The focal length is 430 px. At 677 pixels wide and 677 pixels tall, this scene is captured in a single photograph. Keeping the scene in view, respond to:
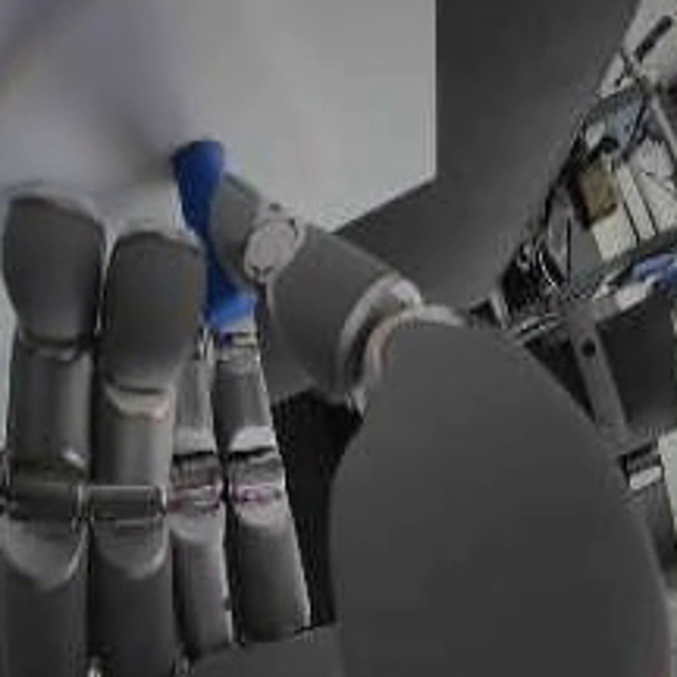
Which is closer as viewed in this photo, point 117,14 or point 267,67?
point 117,14

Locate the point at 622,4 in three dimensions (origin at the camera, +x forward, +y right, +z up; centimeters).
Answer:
(14.0, 12.2, 11.6)

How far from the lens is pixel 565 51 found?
16.1cm

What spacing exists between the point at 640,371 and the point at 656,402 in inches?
2.99

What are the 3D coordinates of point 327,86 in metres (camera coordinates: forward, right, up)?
(0.131, -0.003, 0.066)

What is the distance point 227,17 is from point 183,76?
0.058ft

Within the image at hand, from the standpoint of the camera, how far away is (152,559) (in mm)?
76

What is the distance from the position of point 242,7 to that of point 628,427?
1.165 meters

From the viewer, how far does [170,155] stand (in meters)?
0.122

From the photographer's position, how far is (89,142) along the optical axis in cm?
10.1

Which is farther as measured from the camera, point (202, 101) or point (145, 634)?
point (202, 101)

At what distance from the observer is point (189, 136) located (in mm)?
119

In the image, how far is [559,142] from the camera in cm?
23.9

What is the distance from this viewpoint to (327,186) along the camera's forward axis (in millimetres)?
184

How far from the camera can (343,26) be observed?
4.40 inches

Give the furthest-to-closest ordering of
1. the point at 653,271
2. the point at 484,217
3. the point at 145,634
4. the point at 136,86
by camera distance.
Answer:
the point at 653,271 > the point at 484,217 > the point at 136,86 > the point at 145,634

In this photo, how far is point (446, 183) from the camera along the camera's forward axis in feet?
0.776

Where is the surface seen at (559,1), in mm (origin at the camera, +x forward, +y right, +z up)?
(133, 85, 104)

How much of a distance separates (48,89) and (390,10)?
0.311 ft

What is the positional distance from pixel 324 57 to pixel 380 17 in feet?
0.064

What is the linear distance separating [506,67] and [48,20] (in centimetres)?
16.5

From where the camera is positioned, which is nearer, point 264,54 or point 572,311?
point 264,54

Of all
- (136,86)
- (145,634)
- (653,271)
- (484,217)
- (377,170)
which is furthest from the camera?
(653,271)
